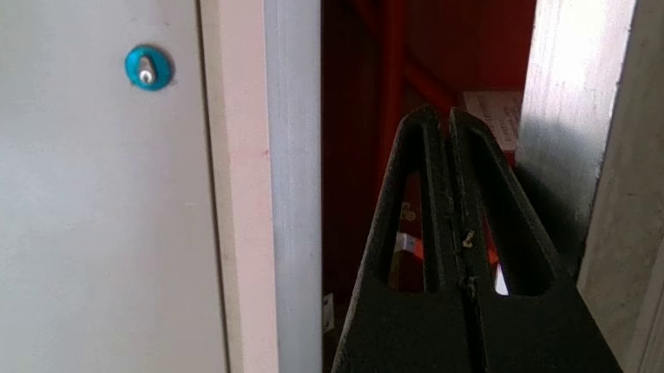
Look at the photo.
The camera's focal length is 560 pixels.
The z-distance from the camera to the surface at <114, 196> is 27.6 in.
The camera sees the surface at <62, 163> at a depth of 27.0 in.
The depth of the surface at <216, 37> exceeds that of the surface at <296, 158> by 7.6 in.
The surface at <247, 212> sits 26.0 in from the camera.
The camera's distance to the surface at <88, 212> comes out to 28.1 in.
